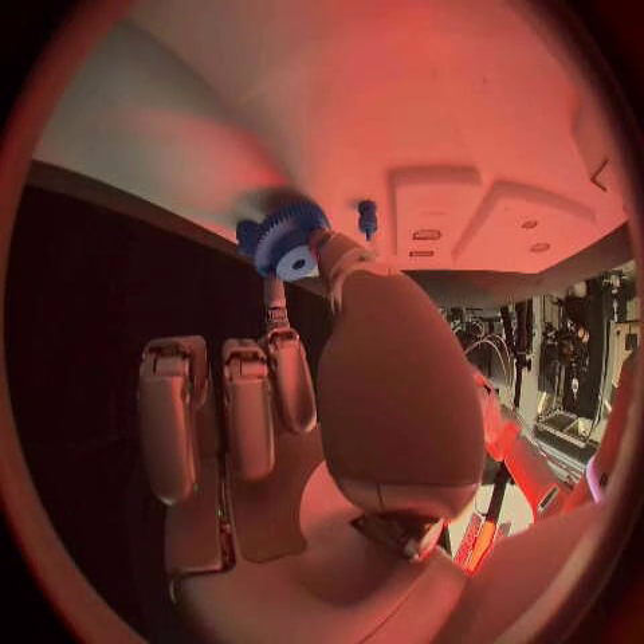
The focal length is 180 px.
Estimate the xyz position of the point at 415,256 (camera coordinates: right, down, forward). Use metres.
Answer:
(0.105, -0.056, 0.173)

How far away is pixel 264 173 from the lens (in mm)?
93

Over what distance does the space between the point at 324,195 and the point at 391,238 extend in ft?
0.264

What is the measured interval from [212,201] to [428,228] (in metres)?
0.167

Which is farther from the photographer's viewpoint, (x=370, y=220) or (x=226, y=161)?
(x=370, y=220)

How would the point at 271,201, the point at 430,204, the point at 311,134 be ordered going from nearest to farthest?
the point at 311,134 → the point at 430,204 → the point at 271,201

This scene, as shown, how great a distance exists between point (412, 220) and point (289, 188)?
3.50 inches

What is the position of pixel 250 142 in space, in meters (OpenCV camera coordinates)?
(-0.034, -0.072, 0.070)

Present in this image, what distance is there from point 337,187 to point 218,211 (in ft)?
0.317

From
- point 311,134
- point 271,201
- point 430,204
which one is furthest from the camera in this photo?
point 271,201

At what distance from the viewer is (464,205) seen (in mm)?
85

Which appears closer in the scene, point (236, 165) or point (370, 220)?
point (236, 165)

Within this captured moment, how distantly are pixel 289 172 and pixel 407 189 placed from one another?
0.069 m

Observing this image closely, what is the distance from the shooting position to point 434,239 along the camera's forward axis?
0.432 ft

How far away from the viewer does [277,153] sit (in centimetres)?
7.9

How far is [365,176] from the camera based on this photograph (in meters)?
0.092

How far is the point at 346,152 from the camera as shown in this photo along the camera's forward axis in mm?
77

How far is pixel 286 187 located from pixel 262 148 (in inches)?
1.24

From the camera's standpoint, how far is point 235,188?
10.2cm

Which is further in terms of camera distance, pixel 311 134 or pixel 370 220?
pixel 370 220

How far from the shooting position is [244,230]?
0.140m

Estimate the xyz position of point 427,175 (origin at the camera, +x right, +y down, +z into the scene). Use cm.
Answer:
(6.0, -6.5, 7.6)

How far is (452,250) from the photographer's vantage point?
0.146m
